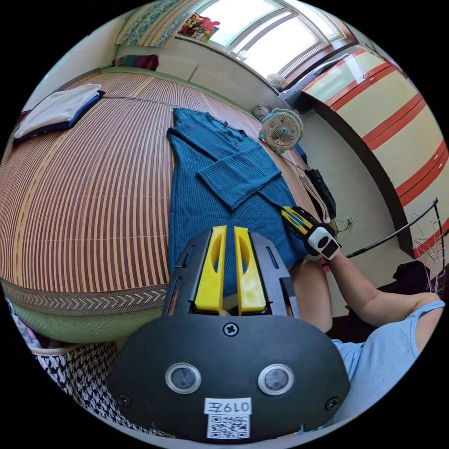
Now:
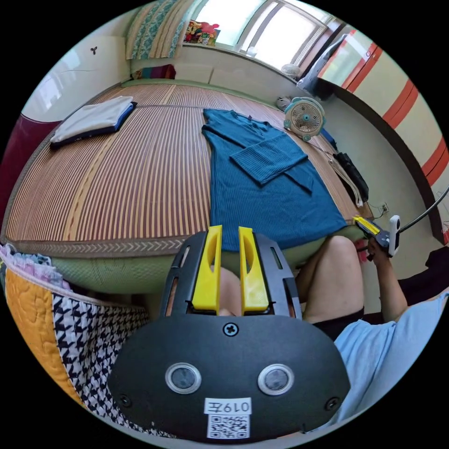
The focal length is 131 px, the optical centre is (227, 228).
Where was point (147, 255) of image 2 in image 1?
[96, 314]
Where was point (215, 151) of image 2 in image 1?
[179, 163]
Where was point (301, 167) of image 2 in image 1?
[274, 184]
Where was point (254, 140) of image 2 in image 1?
[227, 151]
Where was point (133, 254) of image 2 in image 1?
[80, 313]
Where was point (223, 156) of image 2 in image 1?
[188, 171]
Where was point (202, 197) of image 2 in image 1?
[158, 231]
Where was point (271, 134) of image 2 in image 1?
[245, 145]
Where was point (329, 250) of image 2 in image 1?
[299, 276]
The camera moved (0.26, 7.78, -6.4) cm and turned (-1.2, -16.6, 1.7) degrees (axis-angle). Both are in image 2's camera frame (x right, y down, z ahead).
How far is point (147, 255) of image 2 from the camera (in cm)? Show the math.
In image 1: (96, 314)
Lens distortion: too large to triangulate
Estimated depth ~ 22.5 cm
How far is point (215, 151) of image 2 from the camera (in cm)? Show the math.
In image 1: (179, 163)
Lens distortion: too large to triangulate
Estimated depth ~ 35.3 cm
